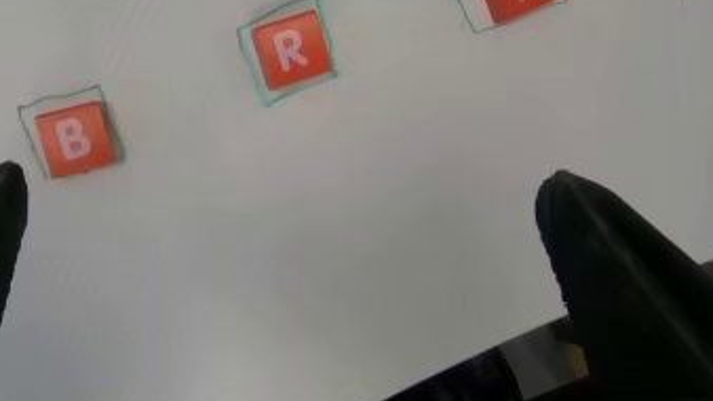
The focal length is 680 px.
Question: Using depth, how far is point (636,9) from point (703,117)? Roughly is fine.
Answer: 71 mm

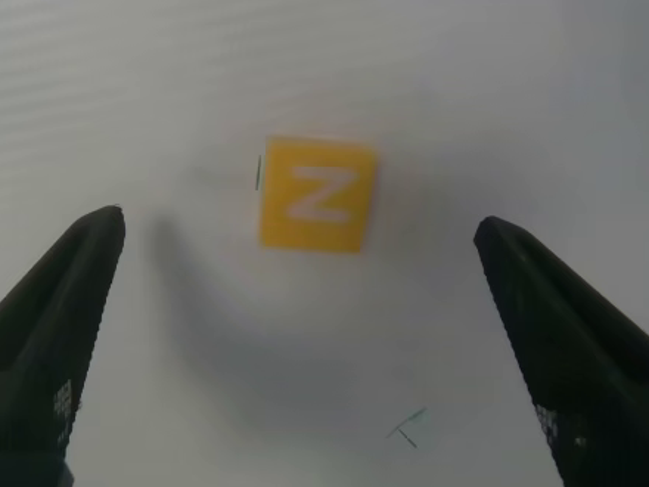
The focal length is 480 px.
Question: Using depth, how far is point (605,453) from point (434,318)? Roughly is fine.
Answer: 84 mm

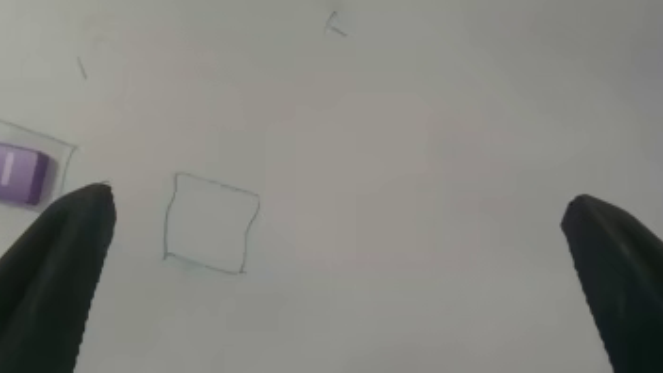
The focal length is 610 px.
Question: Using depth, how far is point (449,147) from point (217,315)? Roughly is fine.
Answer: 165 mm

